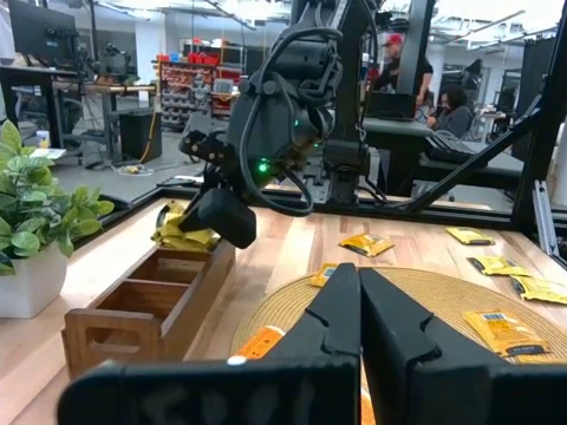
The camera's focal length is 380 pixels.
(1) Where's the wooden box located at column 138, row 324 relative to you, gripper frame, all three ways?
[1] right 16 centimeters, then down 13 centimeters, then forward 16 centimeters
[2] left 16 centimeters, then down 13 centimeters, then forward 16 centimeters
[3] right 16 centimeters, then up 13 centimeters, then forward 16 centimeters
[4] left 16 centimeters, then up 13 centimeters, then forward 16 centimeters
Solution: [2]
